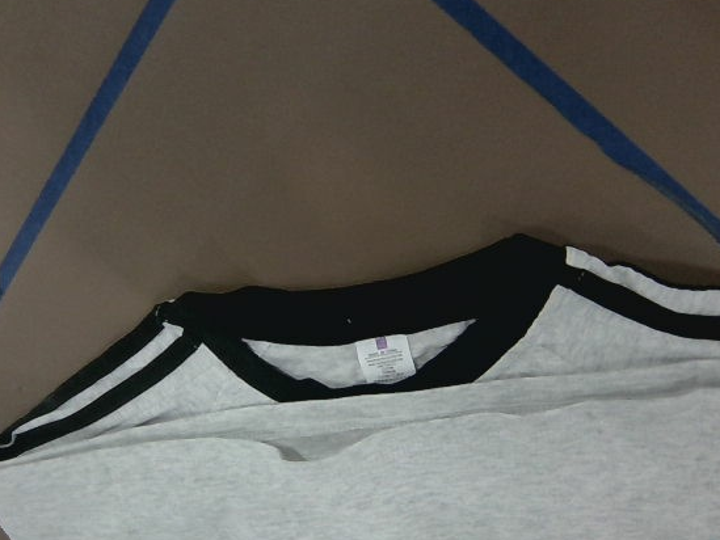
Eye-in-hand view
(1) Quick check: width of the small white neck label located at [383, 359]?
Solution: roughly 2.5 cm
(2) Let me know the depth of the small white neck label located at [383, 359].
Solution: About 29.3 cm.
